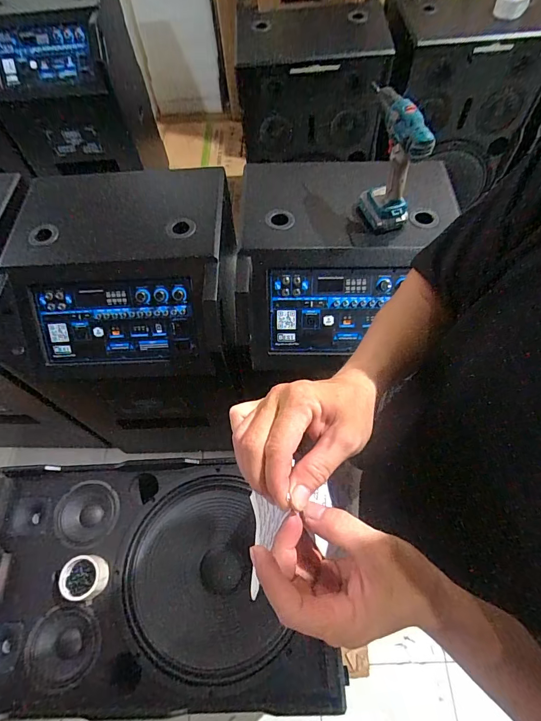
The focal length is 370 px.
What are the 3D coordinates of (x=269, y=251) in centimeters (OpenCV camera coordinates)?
(-0.1, -23.4, 83.7)

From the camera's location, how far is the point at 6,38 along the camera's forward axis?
1.478m

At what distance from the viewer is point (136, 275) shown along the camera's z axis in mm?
858

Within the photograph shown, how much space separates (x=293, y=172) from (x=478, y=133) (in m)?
1.035

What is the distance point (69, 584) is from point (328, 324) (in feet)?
2.692

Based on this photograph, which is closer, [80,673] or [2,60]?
[80,673]

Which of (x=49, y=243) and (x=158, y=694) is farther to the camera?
(x=49, y=243)

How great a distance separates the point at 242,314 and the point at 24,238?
20.86 inches

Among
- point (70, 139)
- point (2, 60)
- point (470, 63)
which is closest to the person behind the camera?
point (470, 63)

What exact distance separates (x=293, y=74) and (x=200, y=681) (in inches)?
67.34

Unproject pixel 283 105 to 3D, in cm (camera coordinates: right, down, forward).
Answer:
(4.9, -91.6, 141.9)

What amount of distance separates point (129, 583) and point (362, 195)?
40.60 inches

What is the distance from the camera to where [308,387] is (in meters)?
0.276

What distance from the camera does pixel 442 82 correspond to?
4.489 ft

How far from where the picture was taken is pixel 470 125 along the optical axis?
4.929 feet

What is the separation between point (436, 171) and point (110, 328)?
2.921ft

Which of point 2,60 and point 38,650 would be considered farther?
point 2,60

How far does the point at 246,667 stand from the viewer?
2.419 feet

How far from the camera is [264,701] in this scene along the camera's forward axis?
0.695m

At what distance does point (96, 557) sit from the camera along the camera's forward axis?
0.828 metres

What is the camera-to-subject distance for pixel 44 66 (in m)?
1.536

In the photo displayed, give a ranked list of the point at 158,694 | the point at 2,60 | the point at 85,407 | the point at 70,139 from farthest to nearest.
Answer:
the point at 70,139, the point at 2,60, the point at 85,407, the point at 158,694

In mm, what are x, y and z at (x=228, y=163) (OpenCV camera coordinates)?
(-271, -1276, 2539)
